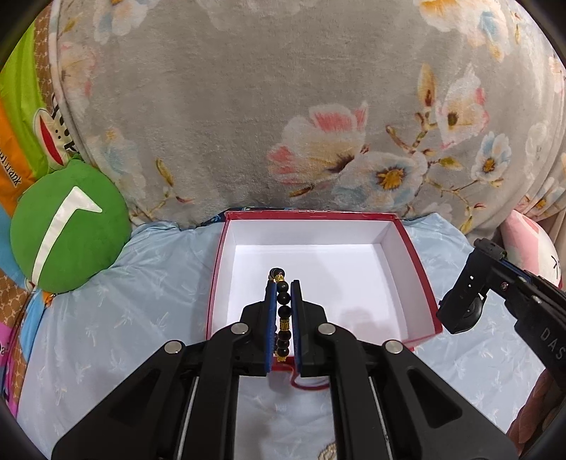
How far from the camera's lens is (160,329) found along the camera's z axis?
303mm

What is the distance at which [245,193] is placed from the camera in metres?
0.457

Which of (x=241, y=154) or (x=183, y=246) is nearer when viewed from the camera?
(x=241, y=154)

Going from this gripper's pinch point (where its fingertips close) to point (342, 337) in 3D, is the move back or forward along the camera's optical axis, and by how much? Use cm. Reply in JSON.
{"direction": "back", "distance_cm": 6.0}

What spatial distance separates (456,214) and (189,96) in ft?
2.330

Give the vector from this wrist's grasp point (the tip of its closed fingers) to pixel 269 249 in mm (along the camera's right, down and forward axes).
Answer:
(-28, 5, 304)

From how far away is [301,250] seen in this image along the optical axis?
43.5 cm

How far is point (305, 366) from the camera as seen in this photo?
6.4 cm

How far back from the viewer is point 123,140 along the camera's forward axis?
326 mm

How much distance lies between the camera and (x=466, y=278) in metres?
0.110

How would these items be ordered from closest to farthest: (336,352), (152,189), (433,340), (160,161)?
(336,352), (433,340), (160,161), (152,189)

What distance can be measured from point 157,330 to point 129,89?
1.400ft

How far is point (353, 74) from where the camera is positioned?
25.9 cm

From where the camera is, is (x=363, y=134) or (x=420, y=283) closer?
(x=420, y=283)

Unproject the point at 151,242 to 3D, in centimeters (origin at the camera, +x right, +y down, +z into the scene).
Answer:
(-30.7, 3.0, 44.5)

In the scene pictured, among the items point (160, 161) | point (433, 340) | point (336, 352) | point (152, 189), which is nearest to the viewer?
point (336, 352)

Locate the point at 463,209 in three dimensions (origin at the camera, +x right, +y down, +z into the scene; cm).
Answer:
(52.0, -5.9, 46.8)

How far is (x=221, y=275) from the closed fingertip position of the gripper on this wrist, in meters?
0.217

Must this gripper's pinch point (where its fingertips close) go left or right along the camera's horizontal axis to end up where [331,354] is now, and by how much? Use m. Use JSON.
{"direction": "right", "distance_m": 0.017}

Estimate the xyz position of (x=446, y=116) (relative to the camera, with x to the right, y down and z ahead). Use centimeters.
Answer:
(32.0, -22.2, 29.2)

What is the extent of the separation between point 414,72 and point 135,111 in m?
0.494

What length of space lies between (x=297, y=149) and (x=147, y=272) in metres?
0.386

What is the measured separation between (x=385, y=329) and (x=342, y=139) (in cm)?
34.3

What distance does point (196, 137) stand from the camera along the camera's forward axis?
1.133ft

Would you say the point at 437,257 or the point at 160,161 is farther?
the point at 437,257

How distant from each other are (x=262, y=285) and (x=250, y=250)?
0.268 feet

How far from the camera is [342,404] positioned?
0.142 feet
